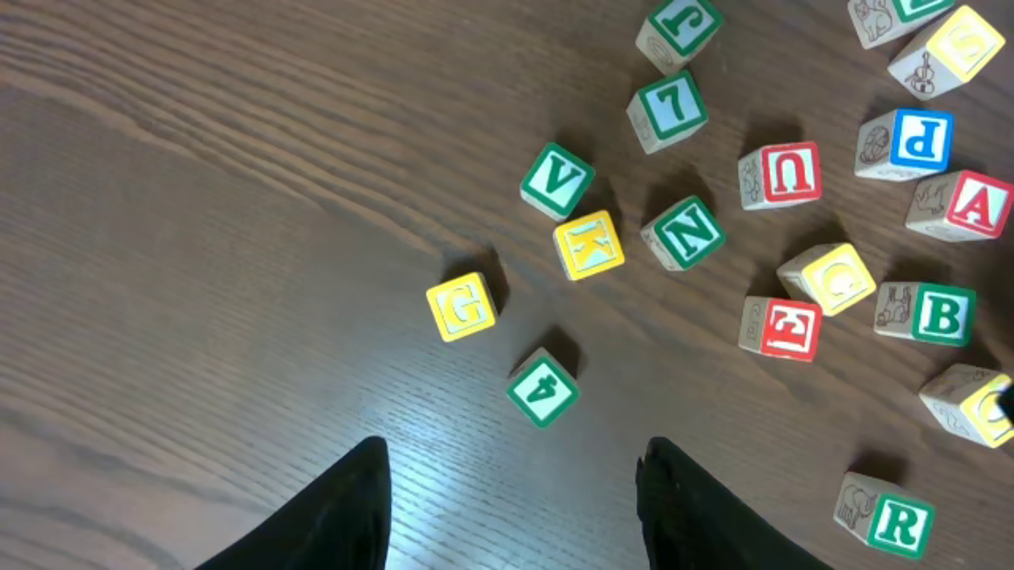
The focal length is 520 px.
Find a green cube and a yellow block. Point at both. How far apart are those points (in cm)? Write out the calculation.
Green cube: at (544, 393), depth ≈ 27.4 cm
Yellow block: at (460, 298), depth ≈ 27.5 cm
Gap in the image plane ≈ 6.7 cm
Depth gap = 27.5 − 27.4 = 0.1 cm
Distance = √(gap in the image plane² + depth gap²) = √(6.7² + 0.1²) = 6.7 cm
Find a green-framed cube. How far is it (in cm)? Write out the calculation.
Pixel: (561, 174)
Edges: (538, 209), (574, 155)
Size in pixels = √((574 − 538)² + (209 − 155)²) = 65 px
Physical size ≈ 3.4 cm
Depth = focal length × physical size / size in pixels = 520 × 3.4 / 65 = 27.2 cm
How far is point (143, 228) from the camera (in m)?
0.311
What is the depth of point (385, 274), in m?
0.306
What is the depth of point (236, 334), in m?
0.310
